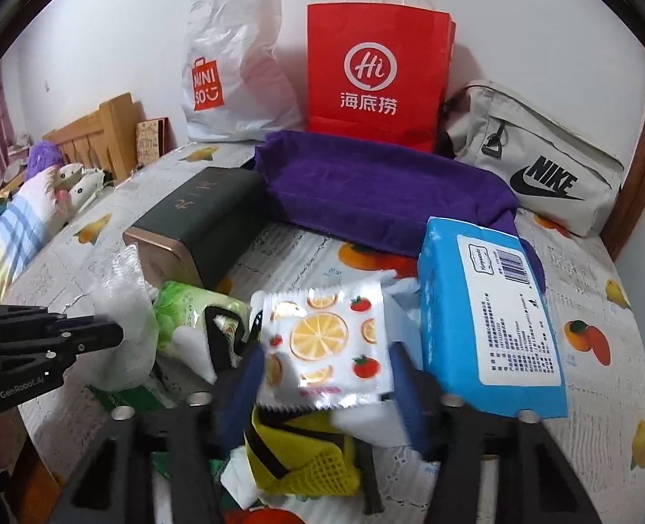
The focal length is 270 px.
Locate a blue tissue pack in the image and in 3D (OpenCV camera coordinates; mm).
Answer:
[488,322], at (94, 33, 131)

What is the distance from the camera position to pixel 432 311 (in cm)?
16.0

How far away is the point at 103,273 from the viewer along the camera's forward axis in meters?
0.22

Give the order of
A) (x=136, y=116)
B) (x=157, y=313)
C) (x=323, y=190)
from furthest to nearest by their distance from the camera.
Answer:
(x=136, y=116), (x=323, y=190), (x=157, y=313)

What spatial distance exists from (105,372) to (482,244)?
0.29 meters

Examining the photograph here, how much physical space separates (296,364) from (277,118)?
1.478ft

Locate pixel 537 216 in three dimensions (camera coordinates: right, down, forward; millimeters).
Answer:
(357, -81, 343)

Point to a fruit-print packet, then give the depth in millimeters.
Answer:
(325,338), 126 millimeters

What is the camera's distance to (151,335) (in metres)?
0.15

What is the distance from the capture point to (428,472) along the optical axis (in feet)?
0.38

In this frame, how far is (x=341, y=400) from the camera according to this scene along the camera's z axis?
4.20 inches

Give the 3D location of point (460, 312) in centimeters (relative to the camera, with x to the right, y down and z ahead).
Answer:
(7.8, 2.8, 13.7)

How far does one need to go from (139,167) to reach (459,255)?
820 millimetres

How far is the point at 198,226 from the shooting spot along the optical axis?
0.18 meters

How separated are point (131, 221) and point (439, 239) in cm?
35.7

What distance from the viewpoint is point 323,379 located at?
0.11 m

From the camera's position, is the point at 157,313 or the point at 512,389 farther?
the point at 157,313

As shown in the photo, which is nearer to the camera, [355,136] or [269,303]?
[269,303]

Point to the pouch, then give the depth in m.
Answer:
(122,325), 0.149 m

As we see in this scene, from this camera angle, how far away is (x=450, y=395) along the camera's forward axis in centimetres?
7.2
